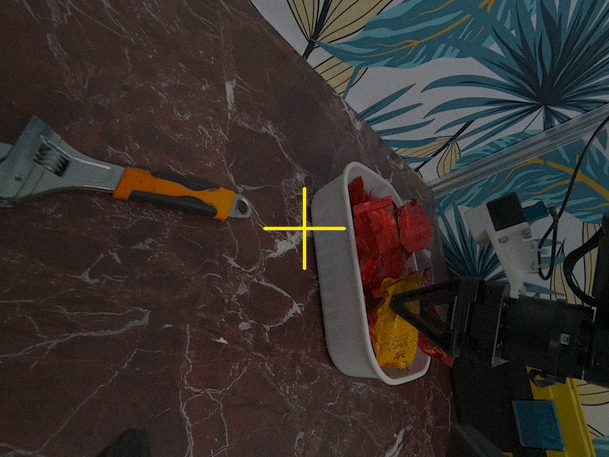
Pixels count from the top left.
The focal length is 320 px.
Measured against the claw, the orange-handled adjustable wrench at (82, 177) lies left.
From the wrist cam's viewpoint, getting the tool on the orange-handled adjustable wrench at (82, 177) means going up.
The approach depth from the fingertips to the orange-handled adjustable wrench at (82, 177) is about 145 millimetres.
